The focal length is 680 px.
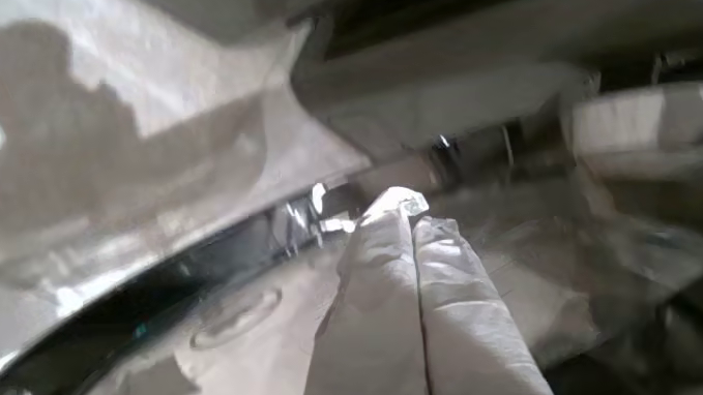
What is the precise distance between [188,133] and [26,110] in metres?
0.20

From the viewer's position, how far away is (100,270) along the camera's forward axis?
33.95 inches

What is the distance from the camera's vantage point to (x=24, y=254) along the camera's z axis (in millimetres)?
822

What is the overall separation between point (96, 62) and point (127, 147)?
0.365ft

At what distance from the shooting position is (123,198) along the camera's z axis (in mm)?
880

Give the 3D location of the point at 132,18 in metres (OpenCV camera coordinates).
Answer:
(-0.285, -0.230, 0.890)

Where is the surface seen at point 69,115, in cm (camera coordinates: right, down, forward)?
(-35.4, -10.2, 85.0)

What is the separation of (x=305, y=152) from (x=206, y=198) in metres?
0.17

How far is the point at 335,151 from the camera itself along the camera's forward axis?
1.02 m

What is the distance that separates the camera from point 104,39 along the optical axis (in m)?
0.87

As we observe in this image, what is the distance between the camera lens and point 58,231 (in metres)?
0.84

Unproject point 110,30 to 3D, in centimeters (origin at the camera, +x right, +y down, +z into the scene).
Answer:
(-30.9, -21.2, 87.7)

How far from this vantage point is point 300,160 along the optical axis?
3.281 feet

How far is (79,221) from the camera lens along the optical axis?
33.58 inches

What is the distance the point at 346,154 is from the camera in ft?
3.32

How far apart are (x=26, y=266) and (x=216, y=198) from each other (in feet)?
0.85

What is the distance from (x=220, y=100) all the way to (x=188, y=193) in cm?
13.7
